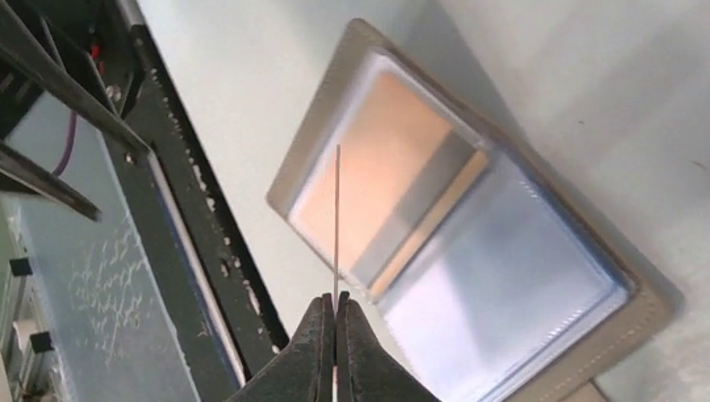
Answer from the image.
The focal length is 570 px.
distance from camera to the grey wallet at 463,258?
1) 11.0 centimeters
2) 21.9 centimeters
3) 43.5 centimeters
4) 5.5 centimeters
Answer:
2)
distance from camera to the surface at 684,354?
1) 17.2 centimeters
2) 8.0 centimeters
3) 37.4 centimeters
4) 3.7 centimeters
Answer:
1)
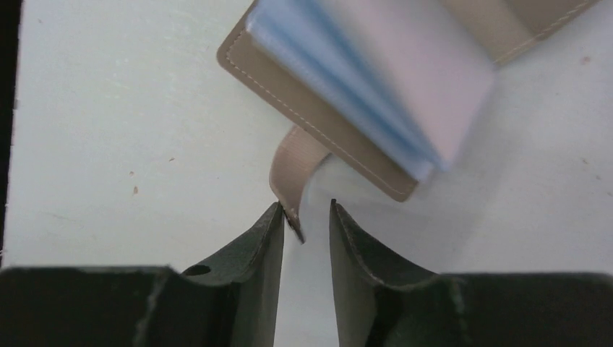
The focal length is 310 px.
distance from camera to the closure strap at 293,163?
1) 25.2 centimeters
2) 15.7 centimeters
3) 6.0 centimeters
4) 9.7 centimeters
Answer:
2)
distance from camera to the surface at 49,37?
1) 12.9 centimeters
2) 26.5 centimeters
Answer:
1)
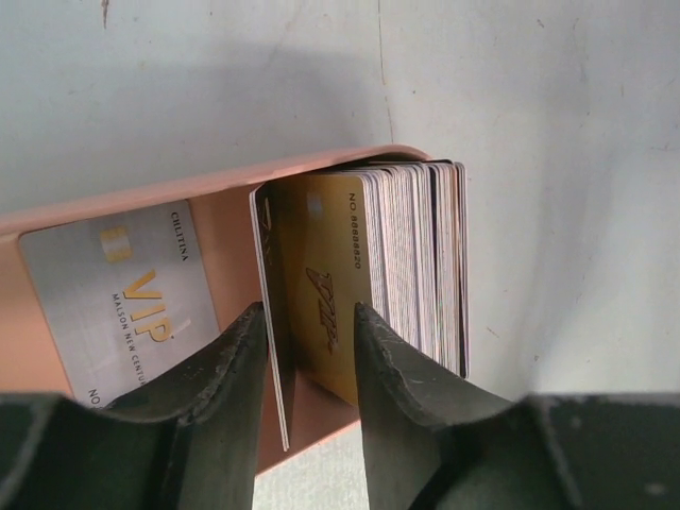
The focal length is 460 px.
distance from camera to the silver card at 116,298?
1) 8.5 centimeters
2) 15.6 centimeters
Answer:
2)
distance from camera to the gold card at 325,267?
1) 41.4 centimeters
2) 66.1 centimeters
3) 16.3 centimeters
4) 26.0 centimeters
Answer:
3)
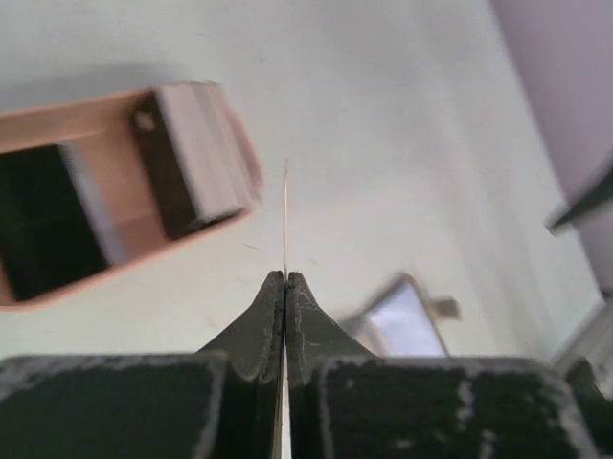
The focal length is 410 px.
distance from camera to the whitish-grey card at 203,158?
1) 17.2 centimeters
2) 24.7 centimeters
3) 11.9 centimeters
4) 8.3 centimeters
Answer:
2)
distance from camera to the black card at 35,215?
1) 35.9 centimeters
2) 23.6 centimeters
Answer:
2)
